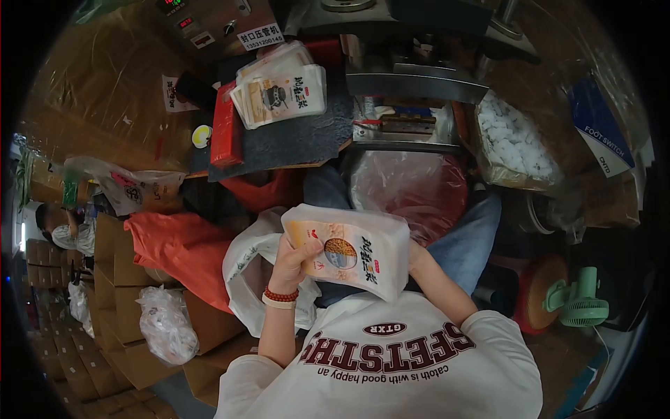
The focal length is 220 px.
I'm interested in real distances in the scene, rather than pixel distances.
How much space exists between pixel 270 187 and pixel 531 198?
116.8cm

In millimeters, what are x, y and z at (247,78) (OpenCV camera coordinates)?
(-196, -316, 391)

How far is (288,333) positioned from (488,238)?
542 millimetres

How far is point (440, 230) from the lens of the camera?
558 millimetres

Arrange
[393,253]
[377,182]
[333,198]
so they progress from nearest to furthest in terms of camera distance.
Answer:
[393,253], [333,198], [377,182]

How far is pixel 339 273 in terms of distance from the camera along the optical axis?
30.7cm

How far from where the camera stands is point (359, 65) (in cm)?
23.0

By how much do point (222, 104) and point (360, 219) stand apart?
44.0 cm

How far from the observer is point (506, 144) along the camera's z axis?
1.020ft

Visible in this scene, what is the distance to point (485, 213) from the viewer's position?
1.610 feet

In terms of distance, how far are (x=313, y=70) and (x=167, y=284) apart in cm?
105.7

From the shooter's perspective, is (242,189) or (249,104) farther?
(242,189)

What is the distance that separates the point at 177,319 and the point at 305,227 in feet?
2.554

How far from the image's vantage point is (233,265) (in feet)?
1.502

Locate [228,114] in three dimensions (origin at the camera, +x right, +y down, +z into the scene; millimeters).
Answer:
(-242, -236, 415)

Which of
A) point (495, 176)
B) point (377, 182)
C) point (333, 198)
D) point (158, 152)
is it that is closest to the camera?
point (495, 176)

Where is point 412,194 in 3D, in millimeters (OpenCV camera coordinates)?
(276, -76, 708)

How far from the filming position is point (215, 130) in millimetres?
415

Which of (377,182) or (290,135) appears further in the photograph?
(377,182)

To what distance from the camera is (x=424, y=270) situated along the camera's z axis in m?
0.338

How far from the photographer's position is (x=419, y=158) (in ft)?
2.257

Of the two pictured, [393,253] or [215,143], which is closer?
[393,253]

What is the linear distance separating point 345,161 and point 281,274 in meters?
0.496
